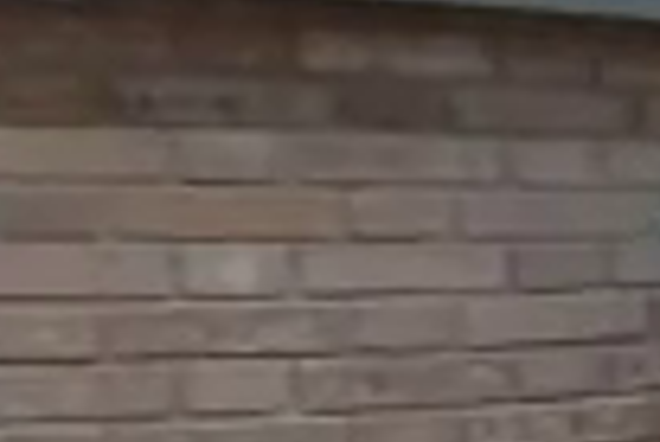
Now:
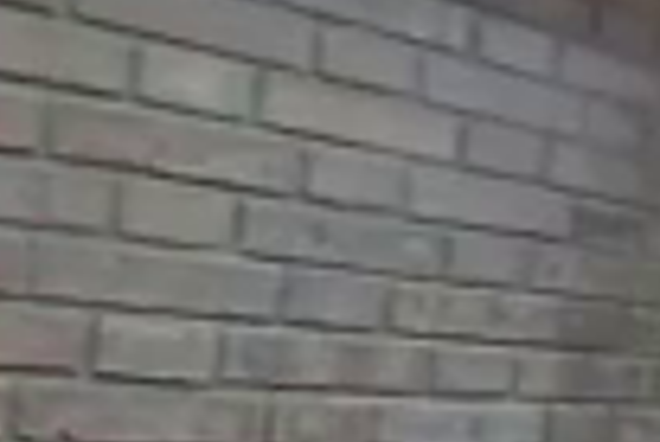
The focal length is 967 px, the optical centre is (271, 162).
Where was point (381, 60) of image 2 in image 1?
[413, 210]
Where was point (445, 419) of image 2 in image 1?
out of view
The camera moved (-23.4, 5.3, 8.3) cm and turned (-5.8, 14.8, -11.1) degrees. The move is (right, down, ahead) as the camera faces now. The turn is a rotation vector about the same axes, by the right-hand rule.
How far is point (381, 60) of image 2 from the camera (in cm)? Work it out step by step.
Same point in image 1: (413, 210)
Lens distortion: small
With the camera's turn undone = (413, 210) rotated by (5.8, -14.8, 11.1) degrees = (161, 114)
Disparity in x = 161 - 381 = -220 px
Pixels from centre = 161 - 271 = -110 px
Depth = (focal length × move right - pixels from centre × move ahead) / disparity = (967 × (-23.4) - (-110) × 8.3) / (-220) = (-22627.8 - (-913)) / (-220) = -21714.8 / (-220) = 98.7 cm
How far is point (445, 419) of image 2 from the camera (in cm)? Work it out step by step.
Same point in image 1: out of view, so can't triangulate
Depth by eye ≈ 101.5 cm
